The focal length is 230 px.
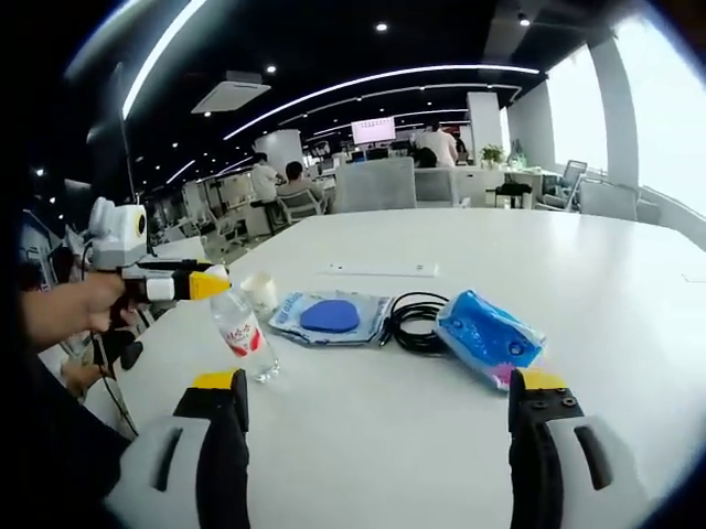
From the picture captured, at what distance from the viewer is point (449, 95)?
450.3 cm

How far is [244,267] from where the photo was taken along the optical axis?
74.3 centimetres

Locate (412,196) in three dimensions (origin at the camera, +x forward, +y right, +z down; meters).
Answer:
(1.177, 0.204, -0.382)

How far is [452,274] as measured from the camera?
1.635 feet

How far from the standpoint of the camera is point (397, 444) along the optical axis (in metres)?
0.20

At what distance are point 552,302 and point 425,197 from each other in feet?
5.33

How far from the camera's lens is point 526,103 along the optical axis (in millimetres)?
3284

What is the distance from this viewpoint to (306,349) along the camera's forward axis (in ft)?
1.16

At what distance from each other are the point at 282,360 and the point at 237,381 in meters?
0.28

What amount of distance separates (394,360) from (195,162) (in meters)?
7.12

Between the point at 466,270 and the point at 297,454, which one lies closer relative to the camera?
the point at 297,454

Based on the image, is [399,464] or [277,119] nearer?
[399,464]

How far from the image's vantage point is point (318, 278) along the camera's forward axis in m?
0.58

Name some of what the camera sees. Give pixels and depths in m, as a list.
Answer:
- blue mat (332, 316): 0.406 m
- tabletop (463, 442): 0.186 m

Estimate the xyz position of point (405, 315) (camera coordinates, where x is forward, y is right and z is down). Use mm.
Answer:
(394, 55, 80)

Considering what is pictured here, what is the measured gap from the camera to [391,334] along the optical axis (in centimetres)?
35.6

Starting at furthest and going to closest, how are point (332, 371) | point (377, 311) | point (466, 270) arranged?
point (466, 270) → point (377, 311) → point (332, 371)

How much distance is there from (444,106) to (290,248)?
6219 mm
